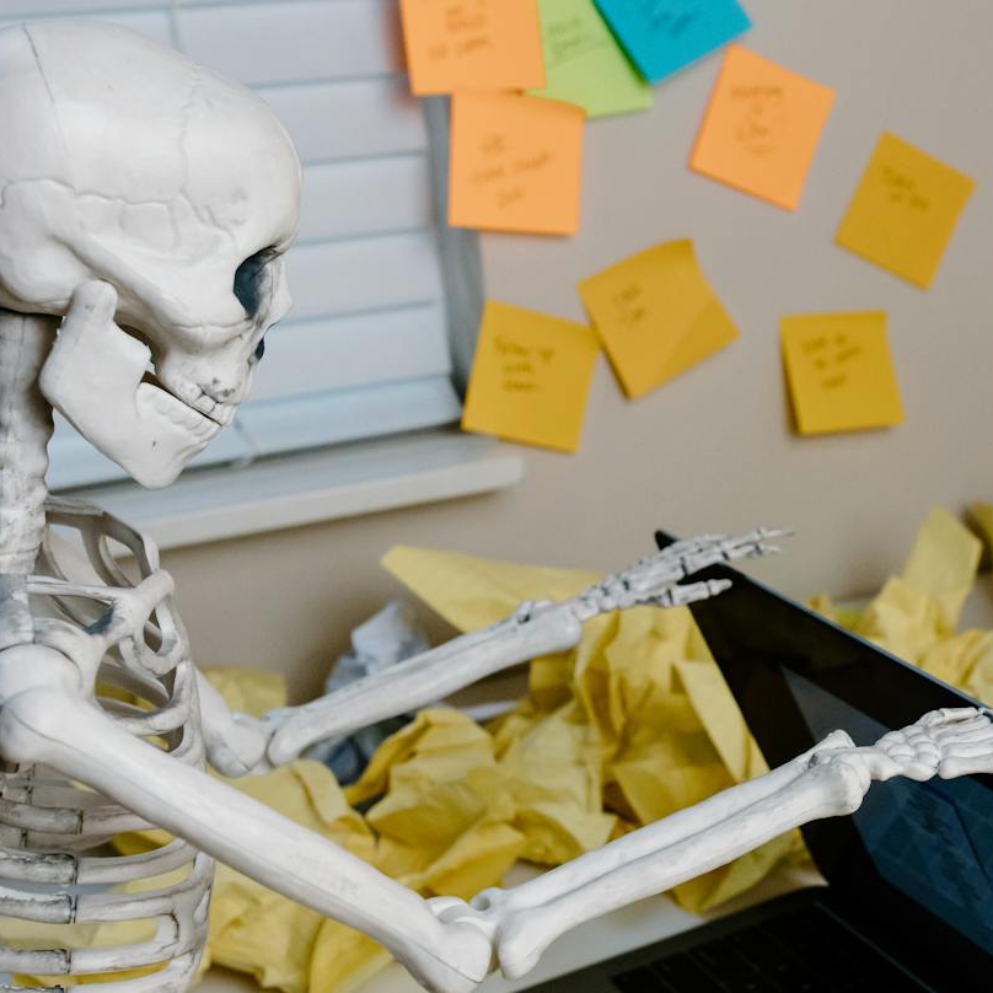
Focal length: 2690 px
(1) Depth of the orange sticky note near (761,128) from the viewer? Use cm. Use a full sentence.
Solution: Along the camera's viewing axis, the orange sticky note near (761,128) is 160.6 cm out.
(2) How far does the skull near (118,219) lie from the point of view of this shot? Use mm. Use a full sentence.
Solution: The skull near (118,219) sits 1028 mm from the camera.
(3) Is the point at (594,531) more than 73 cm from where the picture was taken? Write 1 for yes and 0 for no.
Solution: 1
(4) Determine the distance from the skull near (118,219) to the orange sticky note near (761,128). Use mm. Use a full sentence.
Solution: The Euclidean distance from the skull near (118,219) to the orange sticky note near (761,128) measures 636 mm.
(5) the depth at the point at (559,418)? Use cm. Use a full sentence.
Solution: The distance between the lens and the point at (559,418) is 160.0 cm.
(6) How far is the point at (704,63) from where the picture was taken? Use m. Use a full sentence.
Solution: From where the picture was taken, the point at (704,63) is about 1.580 m away.
